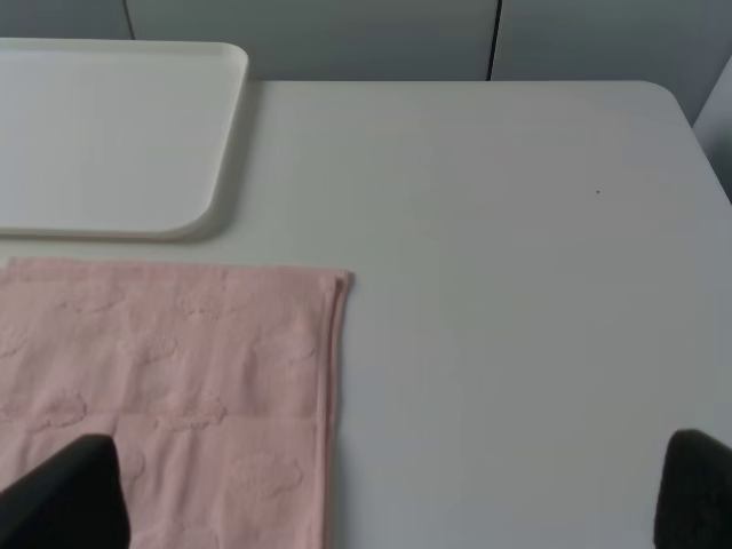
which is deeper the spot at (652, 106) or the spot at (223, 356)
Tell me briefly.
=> The spot at (652, 106) is further.
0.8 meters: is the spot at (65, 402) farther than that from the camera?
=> No
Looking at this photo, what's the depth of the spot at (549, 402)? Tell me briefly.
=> It's 0.417 meters away.
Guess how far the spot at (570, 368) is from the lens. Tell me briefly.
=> I'd say 0.433 meters.
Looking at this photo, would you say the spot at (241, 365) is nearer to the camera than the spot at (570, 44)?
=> Yes
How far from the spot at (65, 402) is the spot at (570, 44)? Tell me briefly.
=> 0.560 meters or so.
